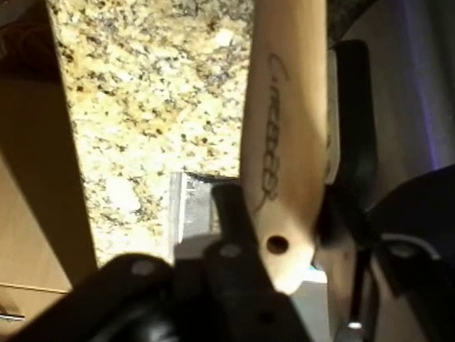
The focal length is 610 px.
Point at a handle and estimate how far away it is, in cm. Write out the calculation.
Position in the image: (285, 111)
Edge pixels: (247, 77), (326, 81)
Span in pixels = √((326 − 247)² + (81 − 77)²) = 79 px
Real span ≈ 2.1 cm
Distance from the camera = focal length × real span ÷ span in pixels = 610 × 2.1 ÷ 79 = 16.2 cm
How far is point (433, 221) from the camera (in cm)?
24.2
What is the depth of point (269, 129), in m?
0.164
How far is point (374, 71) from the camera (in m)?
0.339
